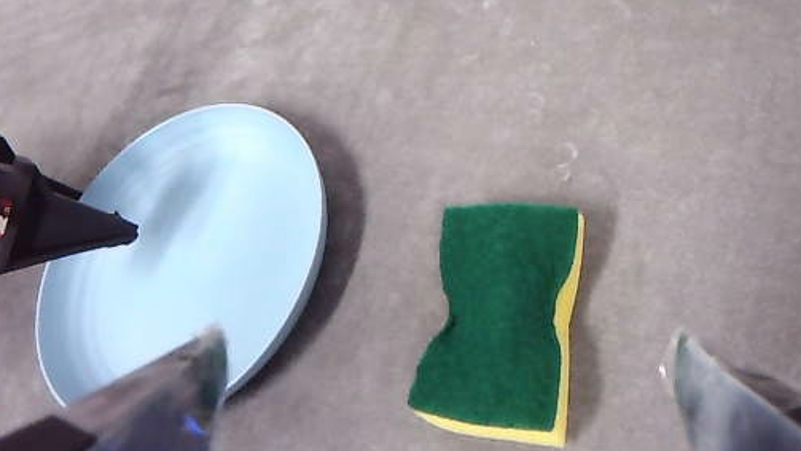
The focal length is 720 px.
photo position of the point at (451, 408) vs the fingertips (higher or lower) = lower
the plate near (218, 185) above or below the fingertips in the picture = above
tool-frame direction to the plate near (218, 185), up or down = down
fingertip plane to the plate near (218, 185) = 32 cm
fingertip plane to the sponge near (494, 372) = 14 cm
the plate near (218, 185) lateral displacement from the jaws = 15 cm to the left
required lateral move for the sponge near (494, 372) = right
